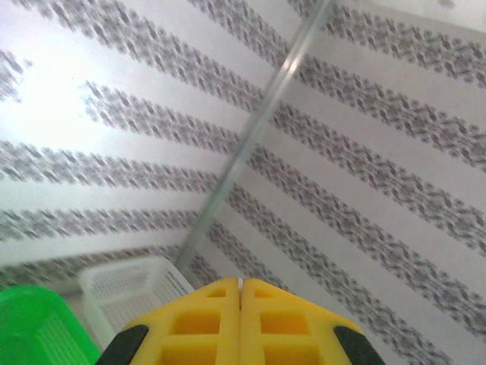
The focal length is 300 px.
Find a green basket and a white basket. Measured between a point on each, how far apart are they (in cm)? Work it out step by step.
Green basket: pixel (41, 332), depth ≈ 57.8 cm
White basket: pixel (122, 290), depth ≈ 78.0 cm
Gap in the image plane ≈ 8.2 cm
Depth gap = 78.0 - 57.8 = 20.2 cm
Distance = √(gap in the image plane² + depth gap²) = √(8.2² + 20.2²) = 21.8 cm
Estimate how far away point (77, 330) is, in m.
0.549
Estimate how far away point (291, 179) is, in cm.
79.4
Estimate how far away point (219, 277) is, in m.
0.919
